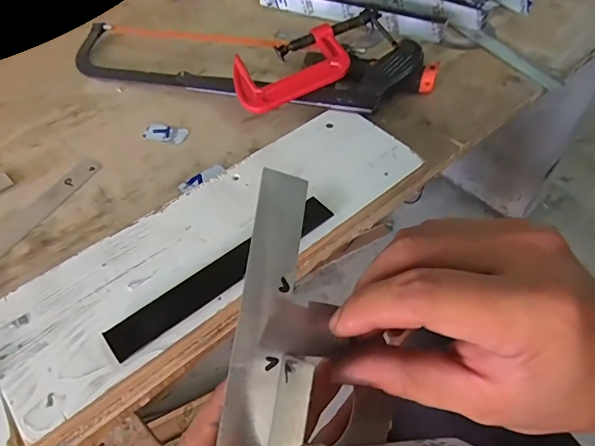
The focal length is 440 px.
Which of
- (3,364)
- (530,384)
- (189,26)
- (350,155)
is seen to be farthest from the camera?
(189,26)

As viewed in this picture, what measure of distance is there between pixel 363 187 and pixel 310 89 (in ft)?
0.48

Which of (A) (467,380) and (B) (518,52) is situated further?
(B) (518,52)

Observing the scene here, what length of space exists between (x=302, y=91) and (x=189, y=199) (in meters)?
0.18

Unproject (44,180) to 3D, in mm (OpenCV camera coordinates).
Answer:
(-251, -43, 439)

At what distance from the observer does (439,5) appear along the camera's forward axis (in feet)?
1.94

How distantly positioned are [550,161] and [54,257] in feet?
3.60

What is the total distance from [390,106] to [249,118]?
0.16 metres

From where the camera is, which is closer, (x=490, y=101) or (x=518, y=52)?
(x=490, y=101)

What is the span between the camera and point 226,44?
1.853ft

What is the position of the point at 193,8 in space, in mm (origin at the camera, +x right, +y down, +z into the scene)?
(-156, -320, 660)

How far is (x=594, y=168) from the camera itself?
139.3cm

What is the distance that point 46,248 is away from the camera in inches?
15.28

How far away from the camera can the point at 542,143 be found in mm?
1068

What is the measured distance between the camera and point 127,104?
0.51 m

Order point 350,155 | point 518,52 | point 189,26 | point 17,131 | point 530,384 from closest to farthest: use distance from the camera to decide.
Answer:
1. point 530,384
2. point 350,155
3. point 17,131
4. point 518,52
5. point 189,26

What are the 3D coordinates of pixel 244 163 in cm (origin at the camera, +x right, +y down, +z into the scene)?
(-5.1, -5.7, 42.2)

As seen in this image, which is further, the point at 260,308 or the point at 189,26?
the point at 189,26

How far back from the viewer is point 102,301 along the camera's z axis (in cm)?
33.3

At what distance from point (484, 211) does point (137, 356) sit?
1.23m

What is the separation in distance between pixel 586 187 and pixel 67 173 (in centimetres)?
145.3

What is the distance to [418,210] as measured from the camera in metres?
1.32

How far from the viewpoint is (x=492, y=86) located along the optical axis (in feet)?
1.68
